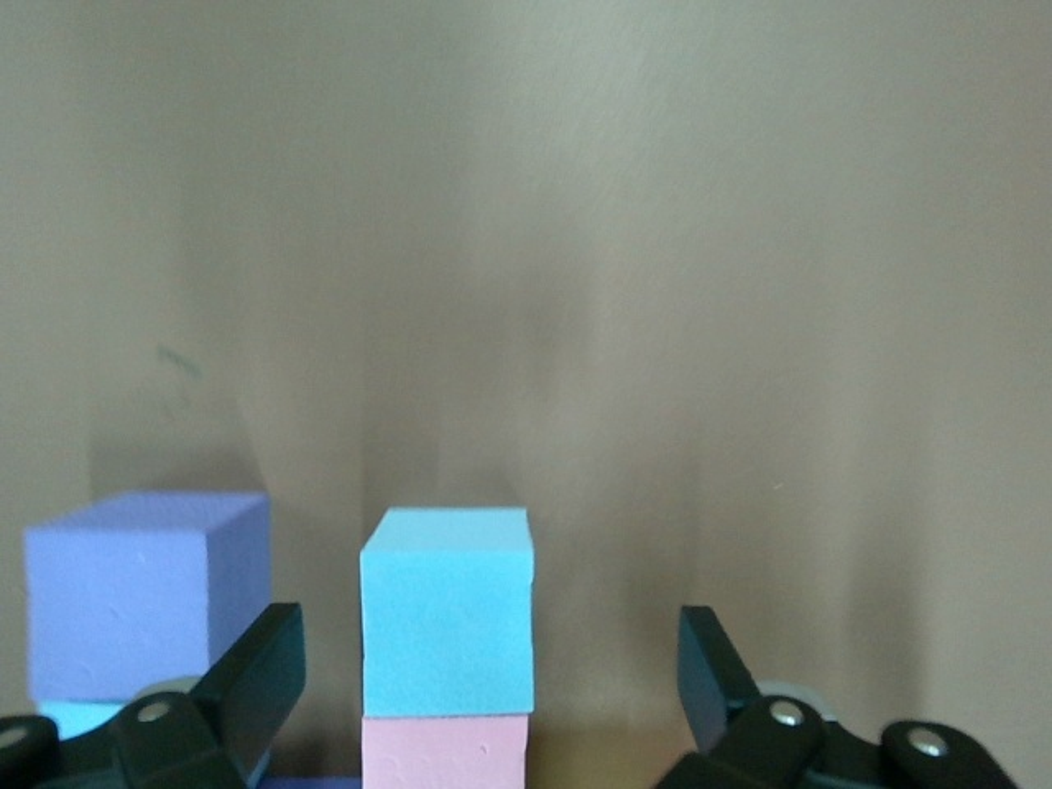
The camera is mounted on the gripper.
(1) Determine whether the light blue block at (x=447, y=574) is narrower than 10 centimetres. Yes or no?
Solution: Yes
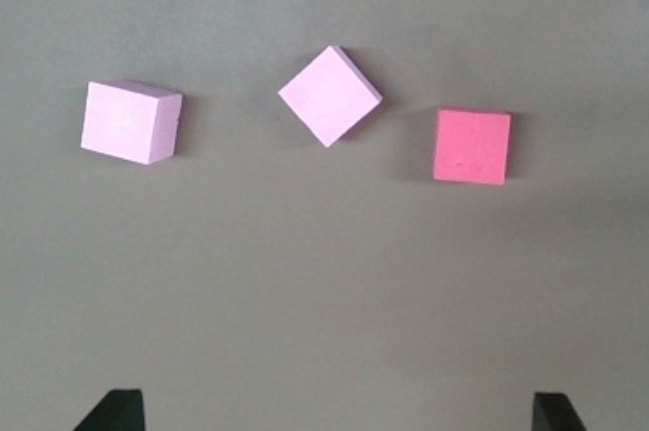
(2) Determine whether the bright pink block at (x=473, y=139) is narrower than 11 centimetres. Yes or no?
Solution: Yes
